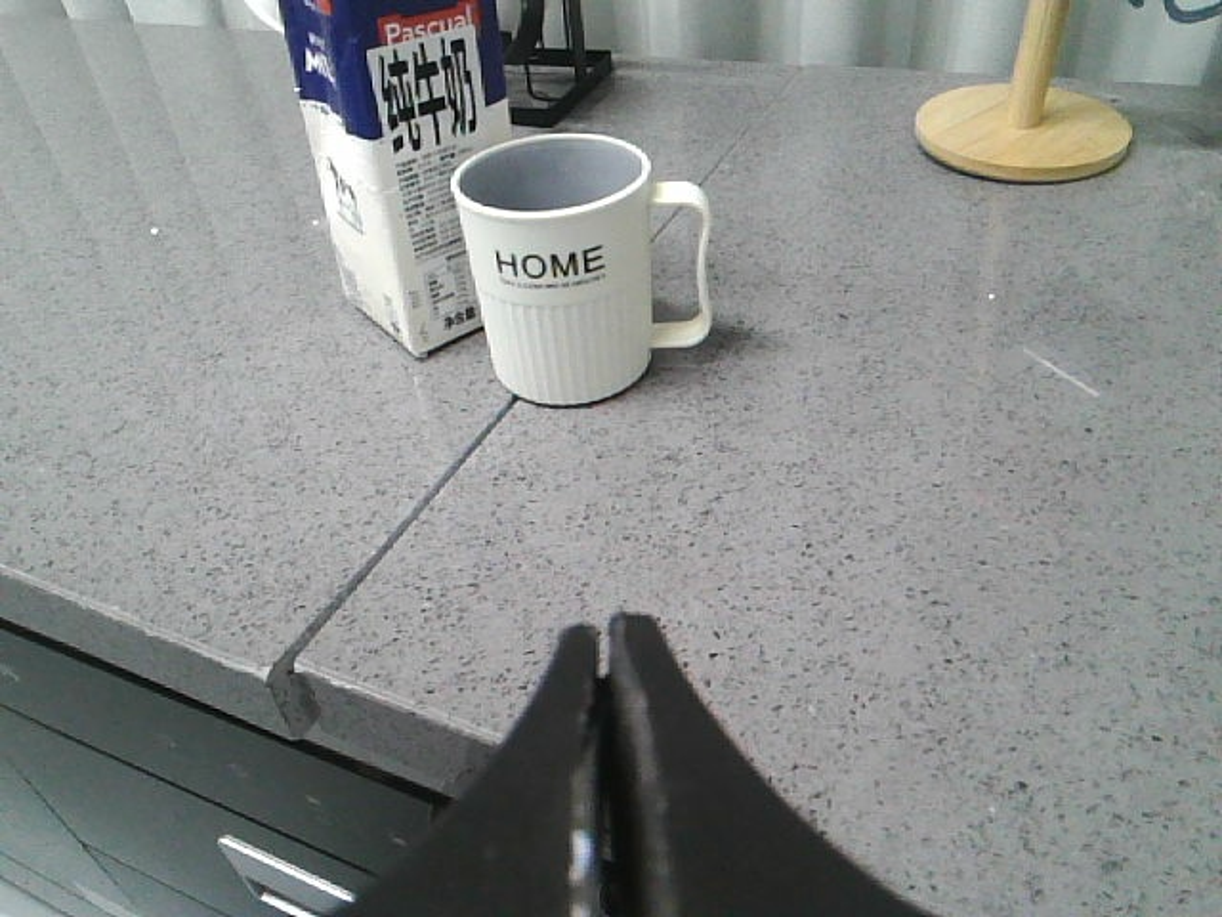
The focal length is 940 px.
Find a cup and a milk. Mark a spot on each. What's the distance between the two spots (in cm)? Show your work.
Cup: pixel (569, 268), depth ≈ 37.5 cm
Milk: pixel (398, 155), depth ≈ 39.7 cm
Offset across the image ≈ 8.9 cm
Depth offset = 39.7 − 37.5 = 2.2 cm
Distance = √(offset across the image² + depth offset²) = √(8.9² + 2.2²) = 9.2 cm
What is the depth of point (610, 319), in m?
0.399
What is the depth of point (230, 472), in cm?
40.8
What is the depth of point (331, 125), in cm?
40.9
